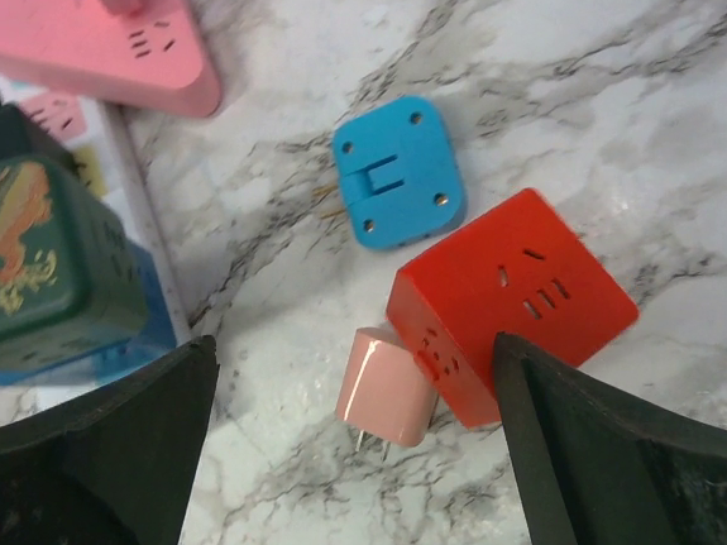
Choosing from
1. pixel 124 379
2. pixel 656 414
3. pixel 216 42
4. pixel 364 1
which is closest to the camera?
pixel 656 414

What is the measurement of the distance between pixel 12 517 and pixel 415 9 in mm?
255

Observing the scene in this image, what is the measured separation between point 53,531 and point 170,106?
25.0cm

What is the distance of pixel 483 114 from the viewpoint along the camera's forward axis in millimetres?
232

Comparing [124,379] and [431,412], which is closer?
[124,379]

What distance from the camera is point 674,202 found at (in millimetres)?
199

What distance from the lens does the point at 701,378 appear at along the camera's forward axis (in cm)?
19.3

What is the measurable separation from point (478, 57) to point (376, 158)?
0.068 metres

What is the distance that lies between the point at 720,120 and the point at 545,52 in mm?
77

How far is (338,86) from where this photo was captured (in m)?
0.262

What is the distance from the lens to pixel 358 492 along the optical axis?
9.74 inches

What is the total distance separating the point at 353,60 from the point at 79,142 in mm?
164

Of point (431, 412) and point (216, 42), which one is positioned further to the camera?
point (216, 42)

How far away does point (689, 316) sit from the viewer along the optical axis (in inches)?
7.68

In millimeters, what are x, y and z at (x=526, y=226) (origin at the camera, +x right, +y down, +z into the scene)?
(54, -15, 164)

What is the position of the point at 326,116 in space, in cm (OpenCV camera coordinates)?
(-1.9, -8.2, 26.4)

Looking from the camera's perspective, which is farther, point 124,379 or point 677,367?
point 677,367

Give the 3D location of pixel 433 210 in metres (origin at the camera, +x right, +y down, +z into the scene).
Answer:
(0.031, -0.028, 0.223)

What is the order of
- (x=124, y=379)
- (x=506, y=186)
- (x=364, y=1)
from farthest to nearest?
(x=364, y=1), (x=506, y=186), (x=124, y=379)

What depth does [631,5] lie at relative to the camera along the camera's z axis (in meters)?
0.209

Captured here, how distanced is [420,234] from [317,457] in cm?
12.8

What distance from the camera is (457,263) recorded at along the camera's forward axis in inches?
6.37

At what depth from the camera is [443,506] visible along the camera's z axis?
23.0cm
